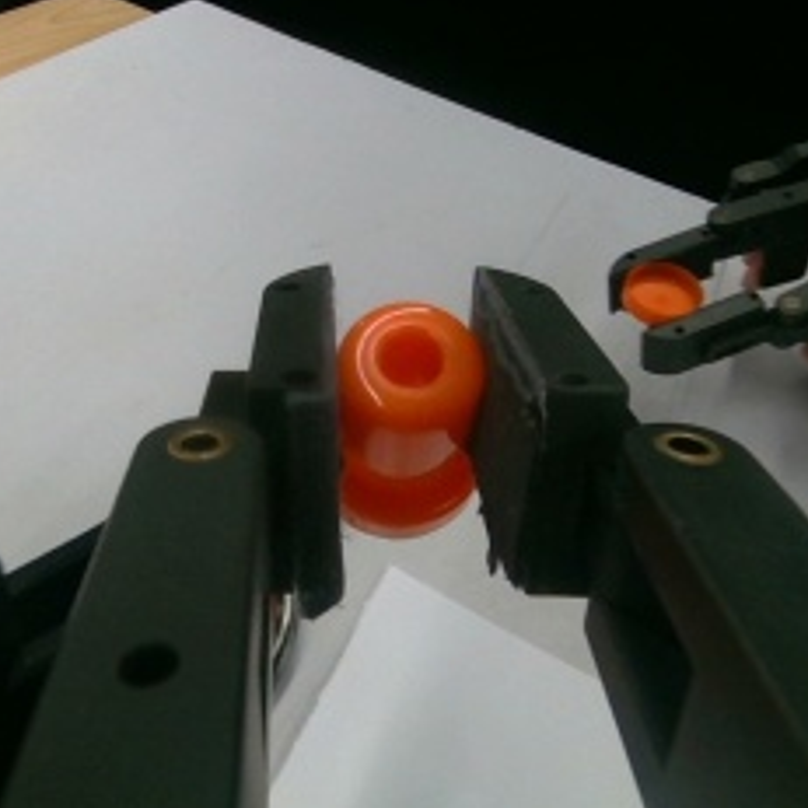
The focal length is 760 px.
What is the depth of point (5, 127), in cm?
37.6
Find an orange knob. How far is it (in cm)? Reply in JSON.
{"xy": [407, 348], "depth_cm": 10.3}
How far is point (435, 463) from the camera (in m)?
0.105
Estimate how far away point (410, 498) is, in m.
0.105
